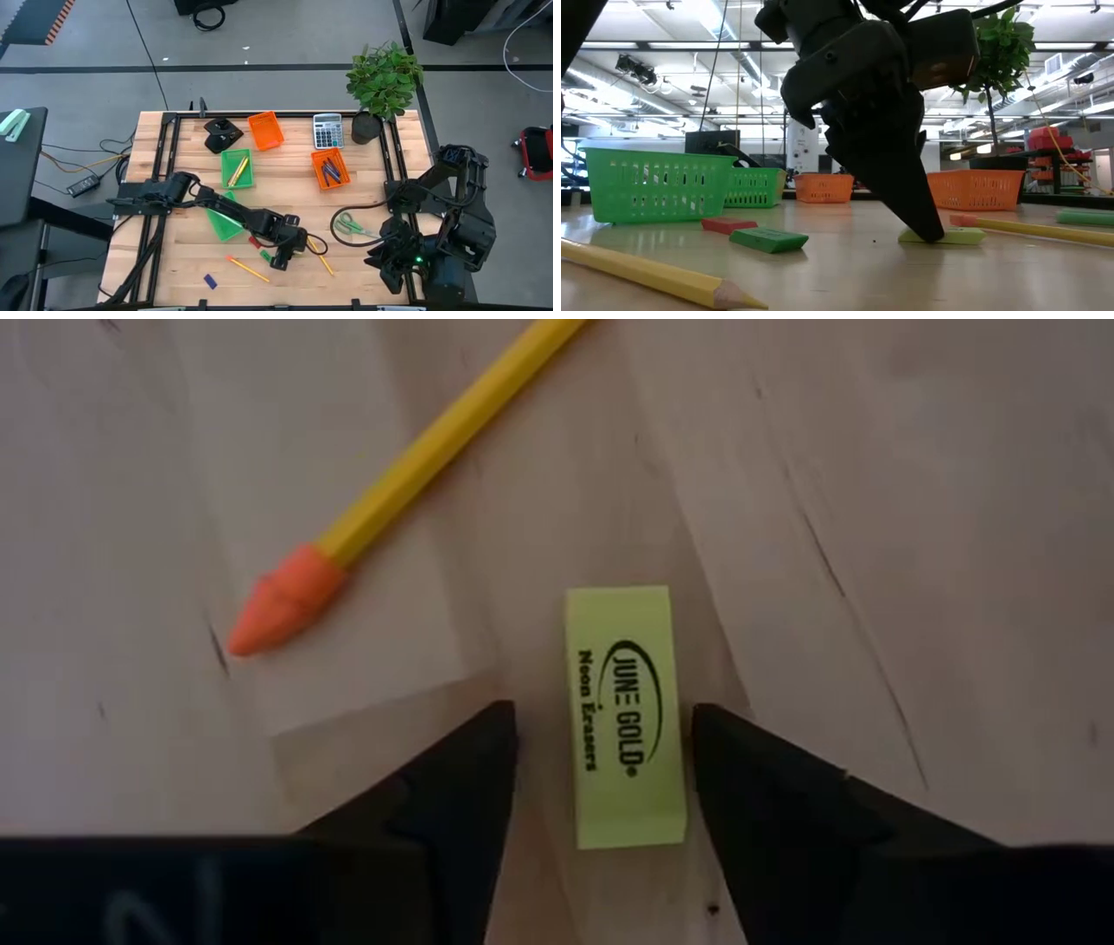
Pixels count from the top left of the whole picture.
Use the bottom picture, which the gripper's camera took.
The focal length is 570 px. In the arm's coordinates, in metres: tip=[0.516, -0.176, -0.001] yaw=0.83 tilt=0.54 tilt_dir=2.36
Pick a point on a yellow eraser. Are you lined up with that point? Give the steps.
Yellow eraser: pixel (622, 717)
Going straight down, the gripper lands at: (613, 734)
Gap right in the picture ≈ 0.000 m
Gap up in the picture ≈ 0.003 m
Picture right, in the arm's axes = (cos(yaw), sin(yaw)) = (cos(0.83), sin(0.83)) = (0.675, 0.738)
Picture up, in the arm's axes = (-sin(yaw), cos(yaw)) = (-0.738, 0.675)
Move = gap right · picture right + gap up · picture up = 0.000 · (0.675, 0.738) + 0.003 · (-0.738, 0.675) = (-0.002, 0.002) m
Target = tip + move = (0.516, -0.176) + (-0.002, 0.002) = (0.514, -0.174) m
Distance to move = √((-0.002)² + 0.002²) = 0.003 m
Lined up (within 0.02 m)? 0.003 < 0.02, so yes
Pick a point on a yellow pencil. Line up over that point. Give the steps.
Yellow pencil: pixel (435, 460)
Going straight down, the gripper lands at: (613, 734)
Gap right in the picture ≈ -0.034 m
Gap up in the picture ≈ 0.050 m
Picture right, in the arm's axes = (cos(yaw), sin(yaw)) = (cos(0.83), sin(0.83)) = (0.675, 0.738)
Picture up, in the arm's axes = (-sin(yaw), cos(yaw)) = (-0.738, 0.675)
Move = gap right · picture right + gap up · picture up = -0.034 · (0.675, 0.738) + 0.050 · (-0.738, 0.675) = (-0.060, 0.009) m
Target = tip + move = (0.516, -0.176) + (-0.060, 0.009) = (0.456, -0.167) m
Distance to move = √((-0.060)² + 0.009²) = 0.061 m
Lined up before the move (within 0.02 m)? 0.061 ≥ 0.02, so no
